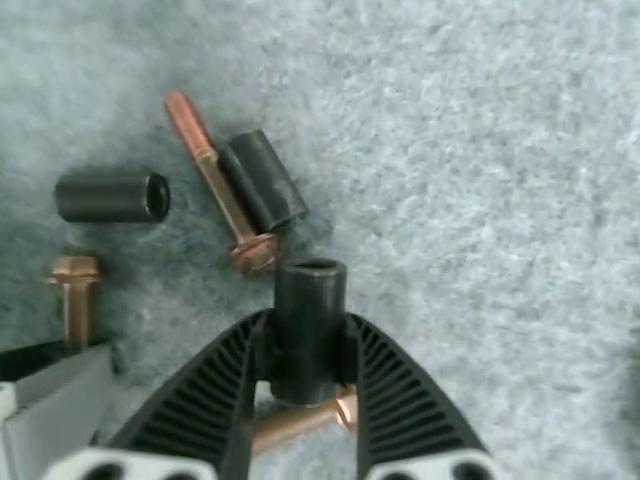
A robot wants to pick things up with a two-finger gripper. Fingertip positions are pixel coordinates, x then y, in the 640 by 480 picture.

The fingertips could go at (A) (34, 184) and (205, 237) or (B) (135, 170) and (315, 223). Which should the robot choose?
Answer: A

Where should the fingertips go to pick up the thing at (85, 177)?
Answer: [[121, 244], [123, 158]]

